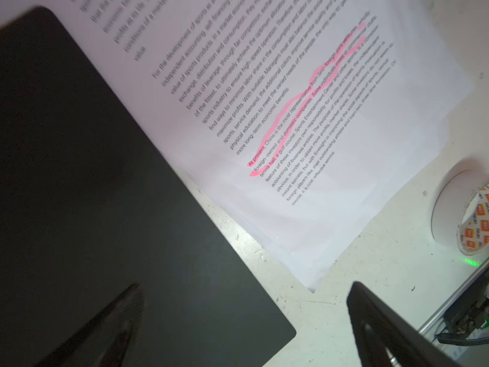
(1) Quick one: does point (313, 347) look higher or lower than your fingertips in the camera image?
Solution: lower
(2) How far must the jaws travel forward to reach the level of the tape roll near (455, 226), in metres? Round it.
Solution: around 0.11 metres
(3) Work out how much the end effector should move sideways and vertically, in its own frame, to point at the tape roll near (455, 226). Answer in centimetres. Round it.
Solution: right 23 centimetres and down 5 centimetres
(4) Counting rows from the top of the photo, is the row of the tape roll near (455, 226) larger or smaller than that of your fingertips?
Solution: smaller
